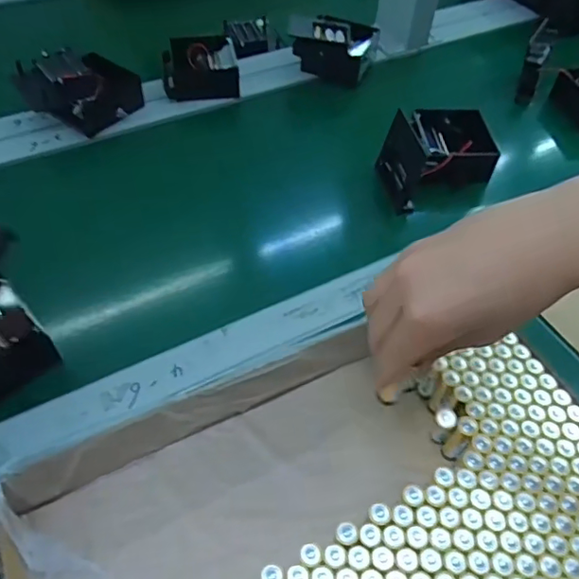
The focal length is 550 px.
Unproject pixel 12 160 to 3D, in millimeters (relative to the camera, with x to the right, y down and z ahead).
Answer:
(-309, -144, 611)

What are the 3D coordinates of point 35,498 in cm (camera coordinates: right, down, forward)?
(-17.0, 13.9, 36.5)

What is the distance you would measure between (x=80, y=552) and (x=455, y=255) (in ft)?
0.989

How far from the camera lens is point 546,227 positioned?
0.877ft

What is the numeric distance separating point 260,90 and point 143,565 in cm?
57.5

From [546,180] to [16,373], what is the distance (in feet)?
2.319

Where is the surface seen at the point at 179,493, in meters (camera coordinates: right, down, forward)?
(-0.077, 0.142, 0.382)

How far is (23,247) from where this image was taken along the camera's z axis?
2.137 feet

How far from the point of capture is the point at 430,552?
0.322 metres

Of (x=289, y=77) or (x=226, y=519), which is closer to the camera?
(x=226, y=519)

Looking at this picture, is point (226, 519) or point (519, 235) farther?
point (226, 519)

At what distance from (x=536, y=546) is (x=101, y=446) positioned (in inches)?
11.05

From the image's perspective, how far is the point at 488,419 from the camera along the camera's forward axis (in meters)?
0.377

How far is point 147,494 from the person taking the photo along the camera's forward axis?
0.382m

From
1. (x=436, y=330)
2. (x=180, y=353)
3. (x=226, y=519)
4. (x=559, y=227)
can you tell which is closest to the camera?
(x=559, y=227)

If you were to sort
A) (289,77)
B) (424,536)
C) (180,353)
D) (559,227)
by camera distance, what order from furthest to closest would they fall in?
1. (289,77)
2. (180,353)
3. (424,536)
4. (559,227)

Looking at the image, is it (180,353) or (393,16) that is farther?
(393,16)

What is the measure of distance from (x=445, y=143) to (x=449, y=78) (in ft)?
0.978

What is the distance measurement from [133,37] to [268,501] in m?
0.855

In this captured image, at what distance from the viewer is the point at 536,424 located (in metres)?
0.375

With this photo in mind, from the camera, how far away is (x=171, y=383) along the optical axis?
0.437 meters

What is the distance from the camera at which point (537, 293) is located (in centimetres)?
28.1

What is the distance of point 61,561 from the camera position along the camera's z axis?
35.3cm
